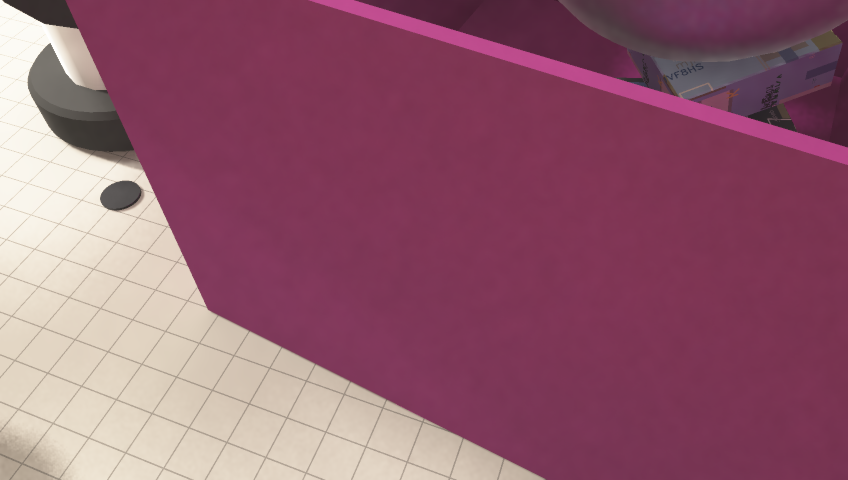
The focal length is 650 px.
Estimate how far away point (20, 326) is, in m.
0.363
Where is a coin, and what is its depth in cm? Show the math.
Location: (120, 195)
Edges: (102, 204), (138, 186)
Apparent size = √((138 - 102)² + (204 - 186)²) = 40 px
Actual size ≈ 2.5 cm
Distance = focal length · actual size / apparent size = 650 · 2.5 / 40 = 40.6 cm
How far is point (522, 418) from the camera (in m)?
0.277
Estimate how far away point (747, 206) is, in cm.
14.9
